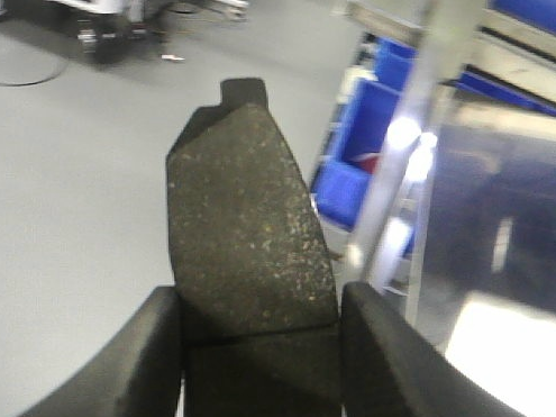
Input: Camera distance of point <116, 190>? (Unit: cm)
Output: Approximately 166.3 cm.
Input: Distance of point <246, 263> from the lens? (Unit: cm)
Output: I'd say 12.6 cm.
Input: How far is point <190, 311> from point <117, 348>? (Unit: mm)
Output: Roughly 33 mm in a straight line.
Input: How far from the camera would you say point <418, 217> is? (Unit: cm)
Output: The depth is 55.9 cm.
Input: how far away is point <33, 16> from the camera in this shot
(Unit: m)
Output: It's about 2.160 m away.
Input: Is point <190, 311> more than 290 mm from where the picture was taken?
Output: No.
